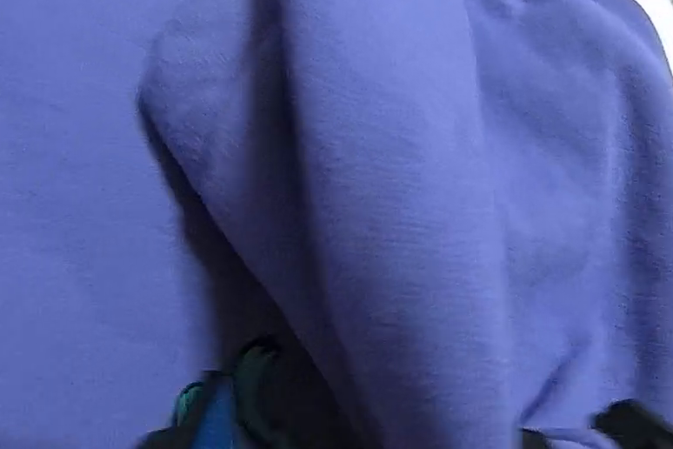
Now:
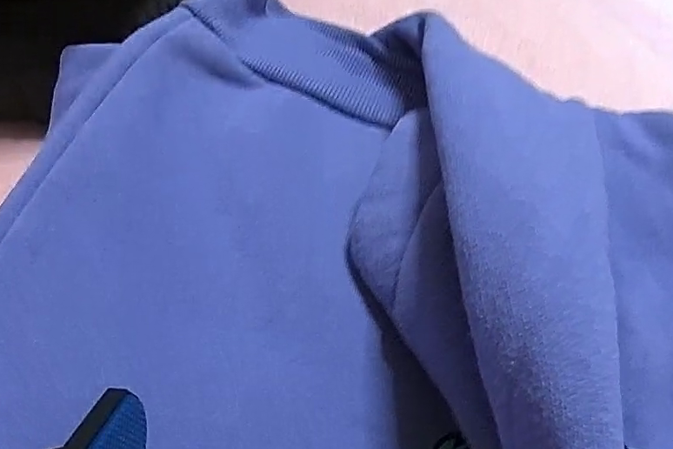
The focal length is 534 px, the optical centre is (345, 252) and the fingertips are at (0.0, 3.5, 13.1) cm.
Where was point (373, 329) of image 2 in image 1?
[171, 200]
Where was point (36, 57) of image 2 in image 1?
out of view
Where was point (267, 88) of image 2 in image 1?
out of view
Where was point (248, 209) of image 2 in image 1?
[24, 39]
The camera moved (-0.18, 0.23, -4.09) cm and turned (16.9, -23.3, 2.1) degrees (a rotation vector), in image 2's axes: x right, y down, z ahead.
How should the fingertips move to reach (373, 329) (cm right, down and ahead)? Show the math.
In image 1: (171, 200)
Lens distortion: small
Without the rotation = (171, 200) rotated by (-16.9, 23.3, -2.1) degrees = (396, 362)
Disparity in y = 362 - 329 = 33 px
Pixels from centre = 362 - 252 = 110 px
Depth = (focal length * move down - pixels from centre * move ahead) / disparity = (534 * 0.23 - 110 * (-4.09)) / 33 = (122.82 - (-449.9)) / 33 = 572.72 / 33 = 17.4 cm
Right of the camera = (x - centre x) * depth / focal length = (373 - 345) * 17.4 / 534 = 0.9 cm
Down from the camera = (y - centre y) * depth / focal length = (329 - 252) * 17.4 / 534 = 2.5 cm
Offset = (right, down, depth) - fingertips = (0.9, 2.5, 17.4) - (0.0, 3.5, 13.1) = (0.9, -1.0, 4.3) cm
Between the fingers? no
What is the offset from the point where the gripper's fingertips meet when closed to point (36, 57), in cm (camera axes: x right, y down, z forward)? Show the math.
In image 1: out of view, so can't triangulate
Estimated depth ~ 21.2 cm
Right of the camera ~ -14.8 cm
Down from the camera ~ -9.3 cm
Offset = (right, down, depth) - fingertips = (-14.8, -9.3, 21.2) - (0.0, 3.5, 13.1) = (-14.8, -12.8, 8.1) cm
Between the fingers? no
